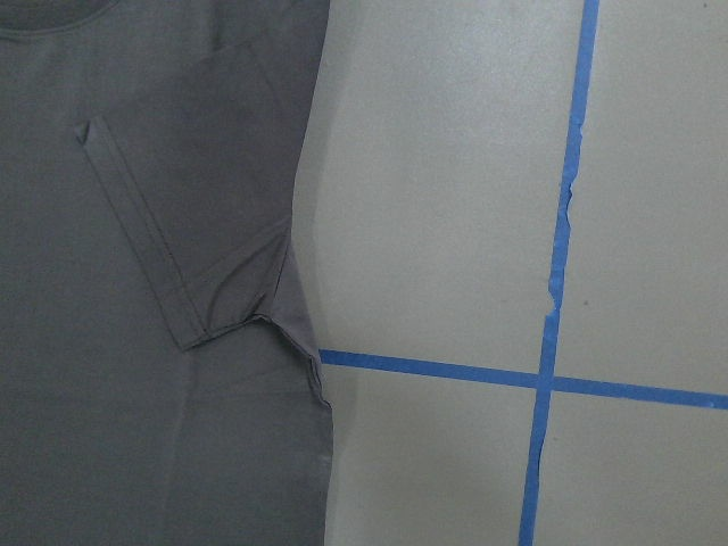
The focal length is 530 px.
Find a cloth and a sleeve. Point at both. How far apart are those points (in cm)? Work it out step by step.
Cloth: at (165, 410), depth ≈ 36.4 cm
Sleeve: at (193, 159), depth ≈ 36.5 cm
Gap in the image plane ≈ 17.5 cm
Depth gap = 36.5 - 36.4 = 0.1 cm
Straight-line distance = √(gap in the image plane² + depth gap²) = √(17.5² + 0.1²) = 17.5 cm
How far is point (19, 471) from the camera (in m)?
0.371
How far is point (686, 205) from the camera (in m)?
0.351
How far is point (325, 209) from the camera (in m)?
0.362
